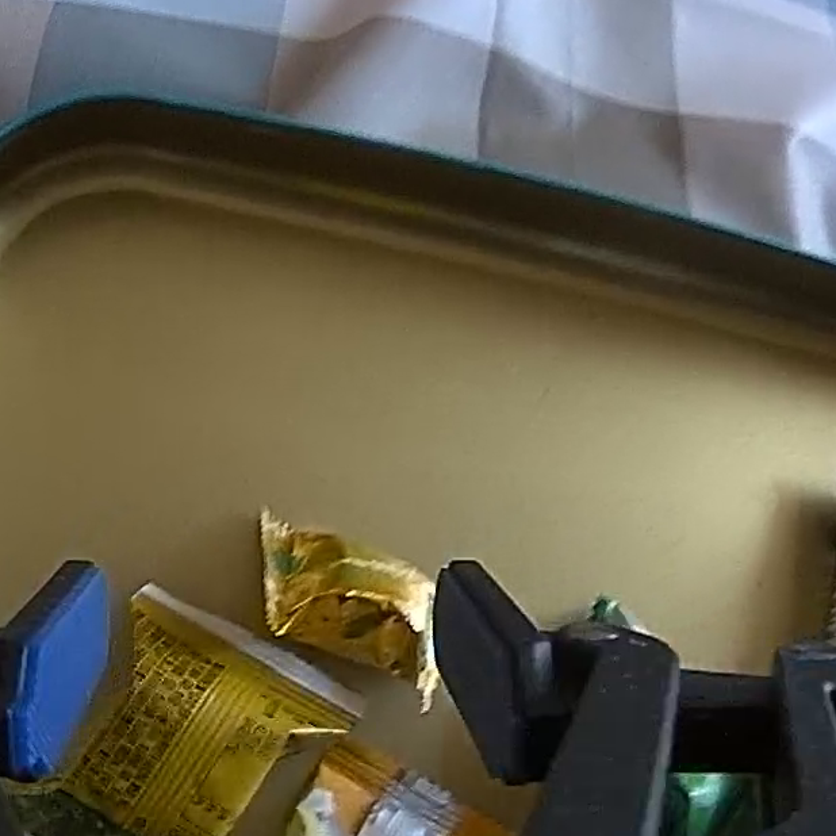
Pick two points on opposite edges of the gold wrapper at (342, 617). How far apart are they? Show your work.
Real size ≈ 2.4 cm
Edge pixels: (325, 655), (373, 552)
Apparent size = √((373 − 325)² + (655 − 552)²) = 114 px
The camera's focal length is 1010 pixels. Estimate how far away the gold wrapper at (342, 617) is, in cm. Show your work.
Depth = focal length × real size / apparent size = 1010 × 2.4 / 114 = 21.3 cm
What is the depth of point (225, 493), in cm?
22.1
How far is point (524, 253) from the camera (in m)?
0.24
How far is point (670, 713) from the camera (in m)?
0.08
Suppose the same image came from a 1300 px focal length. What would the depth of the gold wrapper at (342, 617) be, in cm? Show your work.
Depth = focal length × real size / apparent size = 1300 × 2.4 / 114 = 27.4 cm
